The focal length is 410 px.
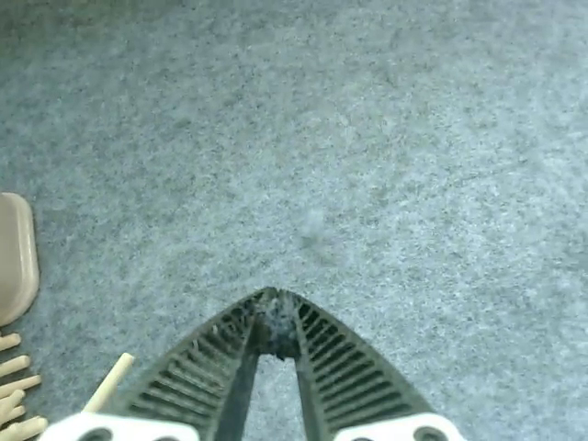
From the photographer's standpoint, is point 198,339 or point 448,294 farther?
point 448,294

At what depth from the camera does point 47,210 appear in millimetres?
218

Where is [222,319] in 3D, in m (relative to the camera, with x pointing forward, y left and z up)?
(0.109, 0.022, -0.026)

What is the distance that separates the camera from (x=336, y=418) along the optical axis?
0.08 meters

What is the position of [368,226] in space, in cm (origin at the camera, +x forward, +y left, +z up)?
(20.1, -3.1, -0.3)

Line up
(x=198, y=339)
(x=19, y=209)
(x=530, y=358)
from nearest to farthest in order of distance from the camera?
(x=198, y=339) → (x=530, y=358) → (x=19, y=209)

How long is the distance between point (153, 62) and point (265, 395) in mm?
203

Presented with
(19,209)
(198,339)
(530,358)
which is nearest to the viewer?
(198,339)

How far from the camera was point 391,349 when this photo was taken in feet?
0.58

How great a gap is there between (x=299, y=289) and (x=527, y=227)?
0.11 m

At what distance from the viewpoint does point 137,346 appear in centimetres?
18.6

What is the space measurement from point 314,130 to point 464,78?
0.294 feet

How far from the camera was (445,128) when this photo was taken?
0.22 meters

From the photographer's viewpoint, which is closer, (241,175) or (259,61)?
(241,175)

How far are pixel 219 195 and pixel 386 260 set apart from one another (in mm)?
90

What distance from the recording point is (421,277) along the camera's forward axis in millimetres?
188

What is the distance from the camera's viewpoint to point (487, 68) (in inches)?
9.24

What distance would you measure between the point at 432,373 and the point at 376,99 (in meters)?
0.14

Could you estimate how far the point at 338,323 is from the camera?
109mm

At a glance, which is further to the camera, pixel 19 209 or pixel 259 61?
pixel 259 61

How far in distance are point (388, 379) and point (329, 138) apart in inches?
6.16

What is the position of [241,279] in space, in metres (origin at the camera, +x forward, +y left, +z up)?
(0.195, 0.030, -0.028)

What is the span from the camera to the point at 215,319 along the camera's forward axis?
0.354 ft
